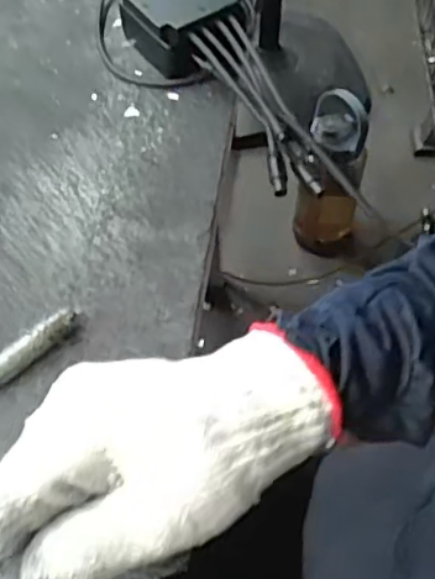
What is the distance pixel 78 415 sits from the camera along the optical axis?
11.28 inches

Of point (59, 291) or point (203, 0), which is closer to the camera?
point (59, 291)

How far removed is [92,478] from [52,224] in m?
0.242

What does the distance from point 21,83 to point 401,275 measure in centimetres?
36.7

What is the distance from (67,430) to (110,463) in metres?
0.023

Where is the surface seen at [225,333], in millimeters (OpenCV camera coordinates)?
(13, 75, 1240)

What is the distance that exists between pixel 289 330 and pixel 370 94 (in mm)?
1533

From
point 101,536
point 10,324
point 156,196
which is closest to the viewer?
point 101,536

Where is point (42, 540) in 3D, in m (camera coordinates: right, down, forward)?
(-0.066, 0.095, 0.274)

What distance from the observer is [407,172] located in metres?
1.499

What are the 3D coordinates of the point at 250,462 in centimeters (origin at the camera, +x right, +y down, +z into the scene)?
(1.2, 6.6, 28.1)

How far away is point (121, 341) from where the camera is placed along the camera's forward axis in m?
0.425

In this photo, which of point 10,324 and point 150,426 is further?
point 10,324

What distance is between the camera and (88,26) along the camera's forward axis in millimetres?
595

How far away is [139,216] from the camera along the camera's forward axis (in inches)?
18.86

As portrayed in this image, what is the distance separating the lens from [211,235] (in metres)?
0.472

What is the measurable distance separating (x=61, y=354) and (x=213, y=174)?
0.176m

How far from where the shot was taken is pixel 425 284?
333 mm

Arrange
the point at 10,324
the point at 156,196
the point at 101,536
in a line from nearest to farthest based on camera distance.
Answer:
the point at 101,536 → the point at 10,324 → the point at 156,196

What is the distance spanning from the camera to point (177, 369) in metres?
0.312

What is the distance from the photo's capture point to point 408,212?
1448 mm

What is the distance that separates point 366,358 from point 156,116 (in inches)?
11.77
